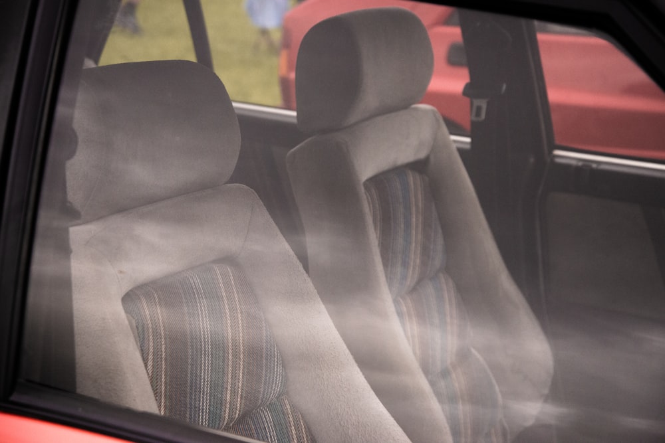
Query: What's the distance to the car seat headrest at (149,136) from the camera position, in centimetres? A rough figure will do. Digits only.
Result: 166
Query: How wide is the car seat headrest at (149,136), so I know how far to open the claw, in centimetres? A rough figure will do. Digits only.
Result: 26
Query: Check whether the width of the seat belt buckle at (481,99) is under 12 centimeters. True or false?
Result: True
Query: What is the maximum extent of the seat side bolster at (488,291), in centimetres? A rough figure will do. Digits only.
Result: 53
